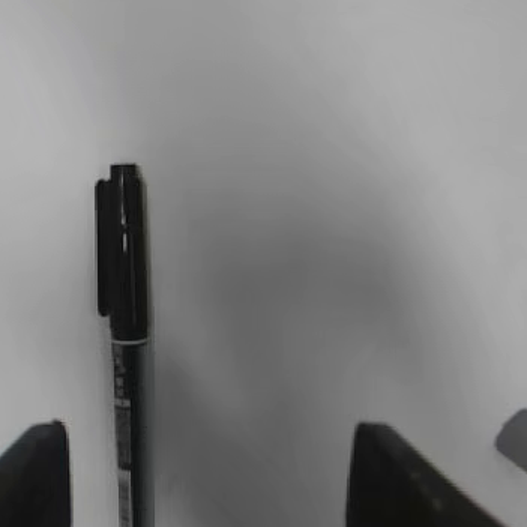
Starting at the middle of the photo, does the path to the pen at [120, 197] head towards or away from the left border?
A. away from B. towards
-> B
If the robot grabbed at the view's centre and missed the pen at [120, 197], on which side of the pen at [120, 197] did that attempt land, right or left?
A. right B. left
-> A
